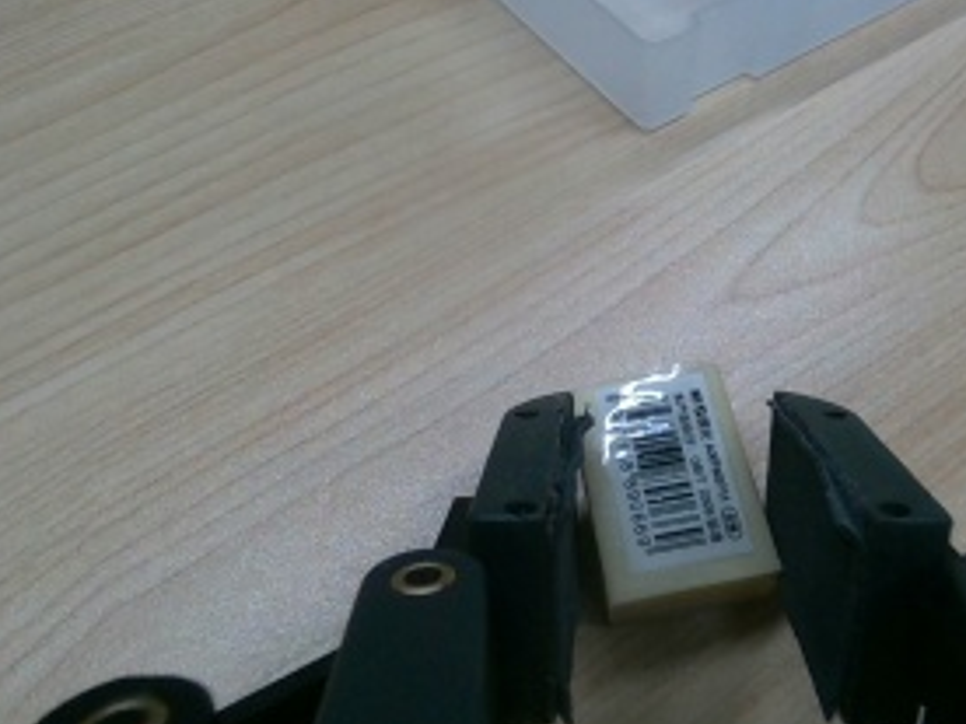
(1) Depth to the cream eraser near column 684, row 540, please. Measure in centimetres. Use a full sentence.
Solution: From the lens, the cream eraser near column 684, row 540 is about 8.8 centimetres away.
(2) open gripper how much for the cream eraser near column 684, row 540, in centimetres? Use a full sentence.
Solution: The cream eraser near column 684, row 540 is approximately 2.0 centimetres in width.
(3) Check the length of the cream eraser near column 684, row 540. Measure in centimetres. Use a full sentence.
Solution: The longest measurement of the cream eraser near column 684, row 540 is around 2.9 centimetres.
